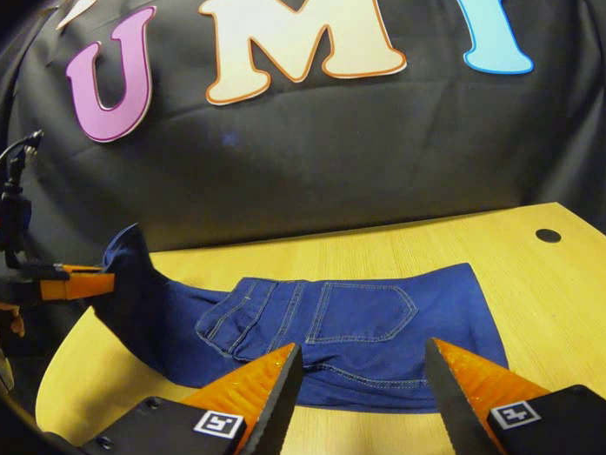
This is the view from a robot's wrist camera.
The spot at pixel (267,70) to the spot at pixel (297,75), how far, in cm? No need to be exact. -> 5
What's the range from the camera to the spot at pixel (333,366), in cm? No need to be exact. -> 27
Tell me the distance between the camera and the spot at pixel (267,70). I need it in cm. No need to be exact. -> 41
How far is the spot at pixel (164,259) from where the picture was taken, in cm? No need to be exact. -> 66
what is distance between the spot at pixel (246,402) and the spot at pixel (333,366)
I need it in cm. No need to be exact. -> 21
